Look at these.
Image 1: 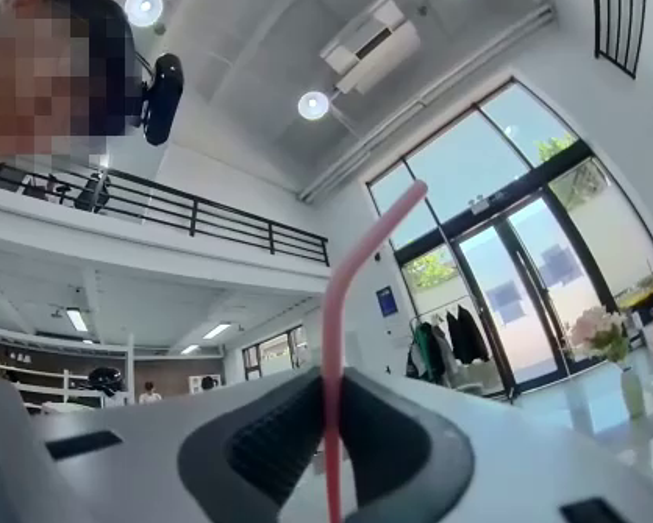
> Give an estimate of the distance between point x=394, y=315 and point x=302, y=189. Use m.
3.31m
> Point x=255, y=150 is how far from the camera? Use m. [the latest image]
4.53m
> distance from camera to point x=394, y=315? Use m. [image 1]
3.49m
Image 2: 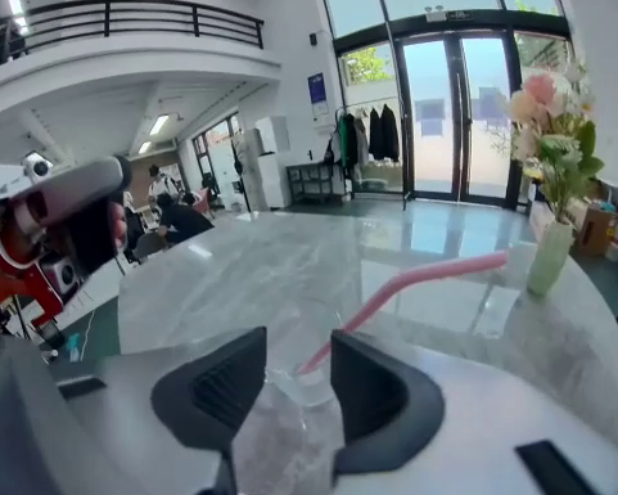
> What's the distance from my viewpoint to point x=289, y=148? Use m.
3.33m
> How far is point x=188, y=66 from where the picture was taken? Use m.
1.59m
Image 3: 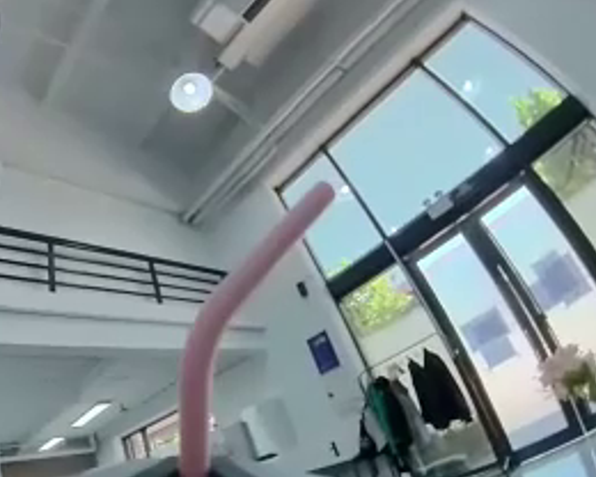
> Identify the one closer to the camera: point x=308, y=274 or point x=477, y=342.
point x=477, y=342
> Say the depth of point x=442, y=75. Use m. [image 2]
1.70m
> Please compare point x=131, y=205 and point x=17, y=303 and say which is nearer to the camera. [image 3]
point x=17, y=303
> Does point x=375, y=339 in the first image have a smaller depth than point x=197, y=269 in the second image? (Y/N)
N
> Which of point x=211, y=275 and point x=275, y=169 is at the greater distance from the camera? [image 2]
point x=275, y=169
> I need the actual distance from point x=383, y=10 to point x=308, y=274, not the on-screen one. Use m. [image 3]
3.28m
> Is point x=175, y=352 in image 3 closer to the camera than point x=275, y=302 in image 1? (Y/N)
Y
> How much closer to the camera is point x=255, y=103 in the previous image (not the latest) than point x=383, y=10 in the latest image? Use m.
0.75m
